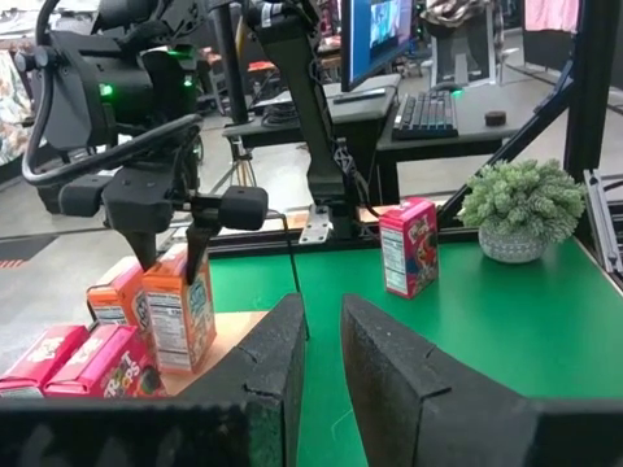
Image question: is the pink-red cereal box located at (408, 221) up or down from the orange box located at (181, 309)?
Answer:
Up.
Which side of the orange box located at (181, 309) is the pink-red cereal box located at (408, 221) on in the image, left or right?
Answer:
Right.
